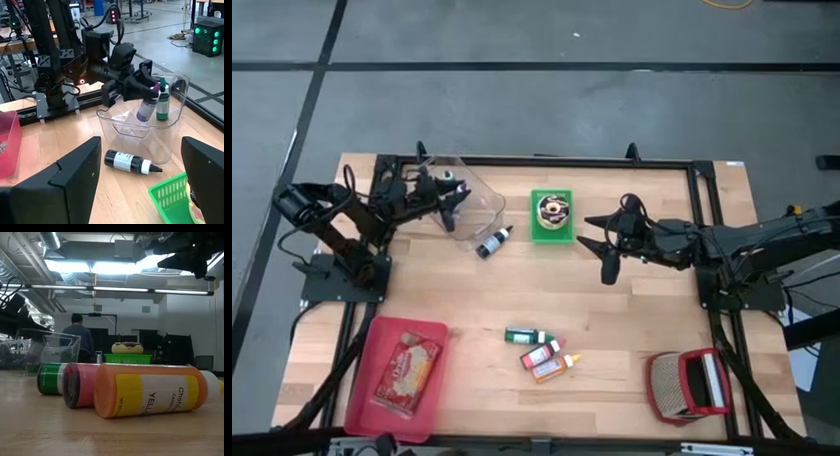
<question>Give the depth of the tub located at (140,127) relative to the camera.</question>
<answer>Approximately 38.5 cm</answer>
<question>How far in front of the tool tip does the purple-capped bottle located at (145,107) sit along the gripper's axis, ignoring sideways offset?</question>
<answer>Approximately 36.1 cm</answer>
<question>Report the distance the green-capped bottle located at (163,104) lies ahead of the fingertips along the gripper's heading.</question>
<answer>Approximately 38.4 cm</answer>
